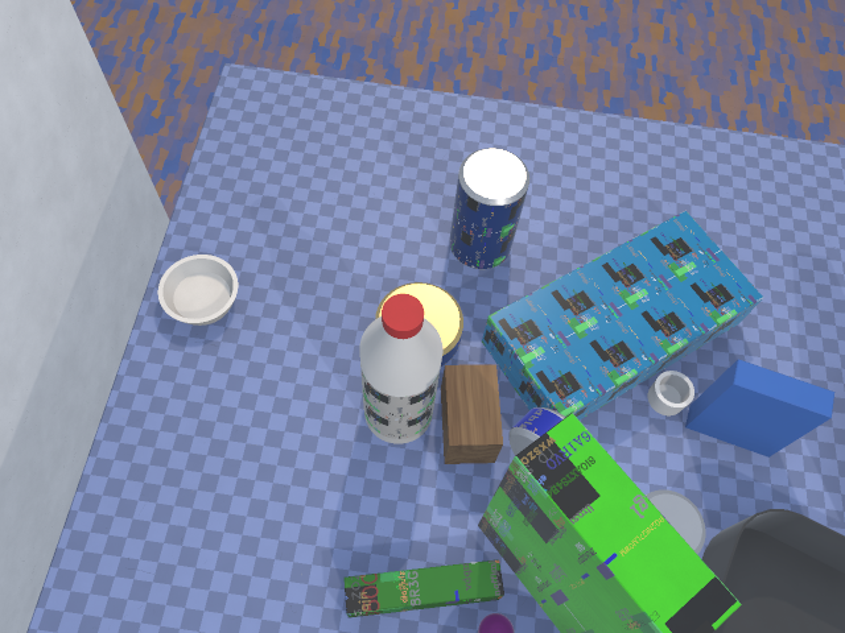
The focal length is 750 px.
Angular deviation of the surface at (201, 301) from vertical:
90 deg
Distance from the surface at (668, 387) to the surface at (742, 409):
9.3 centimeters
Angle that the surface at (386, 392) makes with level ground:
90 deg
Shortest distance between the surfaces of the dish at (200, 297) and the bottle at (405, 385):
15.9 centimeters
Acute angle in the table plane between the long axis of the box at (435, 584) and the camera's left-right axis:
7 deg
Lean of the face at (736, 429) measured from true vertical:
0 deg
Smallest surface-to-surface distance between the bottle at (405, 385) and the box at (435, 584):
11.7 centimeters
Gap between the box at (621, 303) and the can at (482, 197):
6.4 centimeters
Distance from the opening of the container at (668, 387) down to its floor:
2.2 centimeters
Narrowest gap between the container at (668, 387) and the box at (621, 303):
0.6 centimeters
